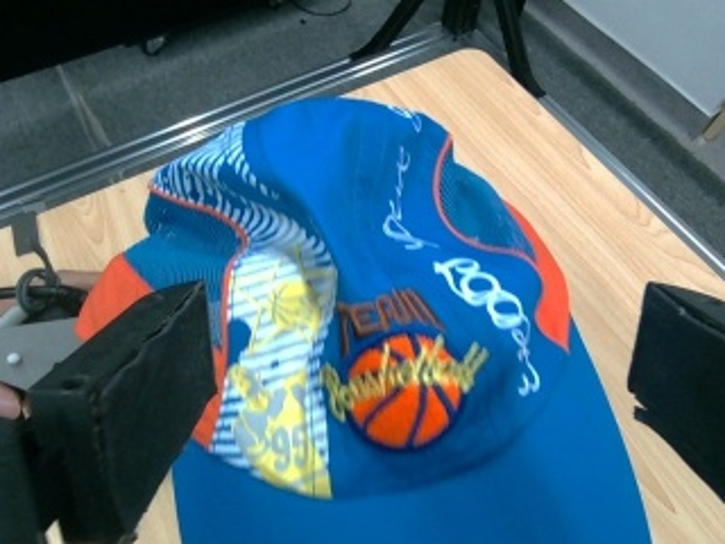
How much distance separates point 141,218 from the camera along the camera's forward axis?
46.0 cm

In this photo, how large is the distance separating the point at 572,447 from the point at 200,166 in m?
0.148

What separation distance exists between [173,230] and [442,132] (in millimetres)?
115

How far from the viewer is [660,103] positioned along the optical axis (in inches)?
54.61

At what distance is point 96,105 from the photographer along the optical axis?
1.360 meters

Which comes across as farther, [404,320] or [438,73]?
[438,73]

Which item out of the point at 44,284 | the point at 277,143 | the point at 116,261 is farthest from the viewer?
the point at 44,284

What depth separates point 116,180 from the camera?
4.127 ft

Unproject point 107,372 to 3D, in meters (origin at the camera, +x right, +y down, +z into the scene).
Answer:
(-0.033, 0.013, 0.064)

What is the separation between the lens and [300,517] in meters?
0.140

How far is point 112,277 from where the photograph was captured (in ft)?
0.657

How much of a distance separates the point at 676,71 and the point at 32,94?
1776mm

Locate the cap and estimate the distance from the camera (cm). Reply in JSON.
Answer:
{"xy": [397, 375], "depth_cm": 12.3}

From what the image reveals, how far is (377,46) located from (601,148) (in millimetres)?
714

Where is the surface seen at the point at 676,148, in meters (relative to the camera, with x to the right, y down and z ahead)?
(0.869, -0.342, 1.327)

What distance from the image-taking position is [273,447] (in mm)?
144

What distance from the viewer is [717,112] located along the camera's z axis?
1271mm

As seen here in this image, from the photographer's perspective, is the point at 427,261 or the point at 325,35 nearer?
the point at 427,261
